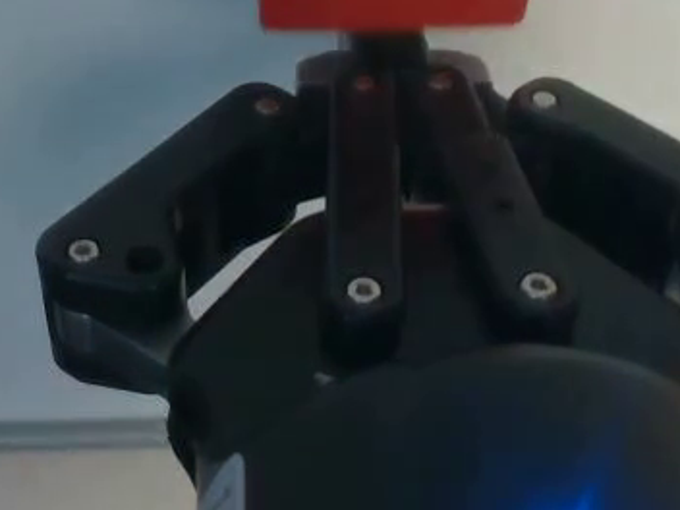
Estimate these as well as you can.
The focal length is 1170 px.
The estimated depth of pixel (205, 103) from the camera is 300 mm.
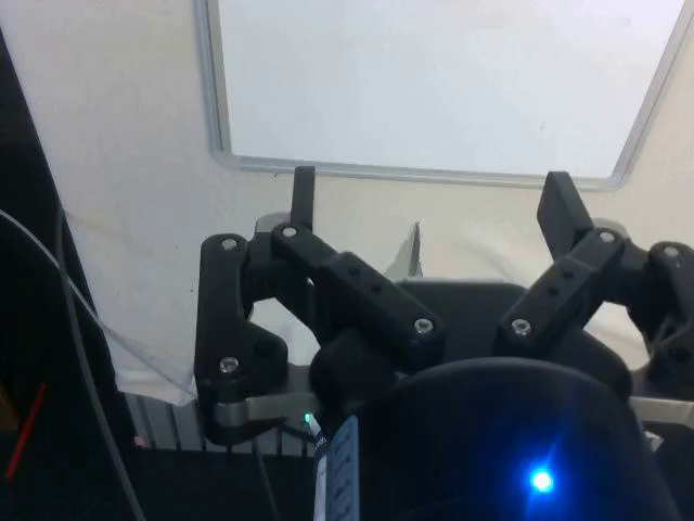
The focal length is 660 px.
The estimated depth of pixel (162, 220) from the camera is 709 mm.
